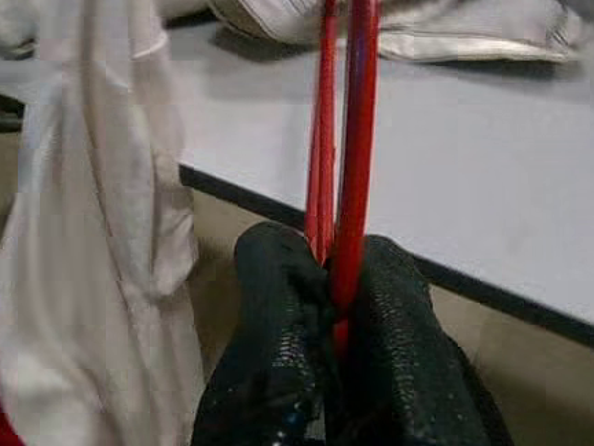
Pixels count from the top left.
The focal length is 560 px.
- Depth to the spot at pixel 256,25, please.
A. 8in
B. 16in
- B
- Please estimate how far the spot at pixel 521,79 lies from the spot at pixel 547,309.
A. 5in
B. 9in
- B
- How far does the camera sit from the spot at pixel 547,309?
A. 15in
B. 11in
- B
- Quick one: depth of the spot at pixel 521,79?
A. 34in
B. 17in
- B
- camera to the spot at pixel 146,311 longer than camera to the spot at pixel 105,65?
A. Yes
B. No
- A
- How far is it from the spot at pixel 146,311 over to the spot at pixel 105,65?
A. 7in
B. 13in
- A
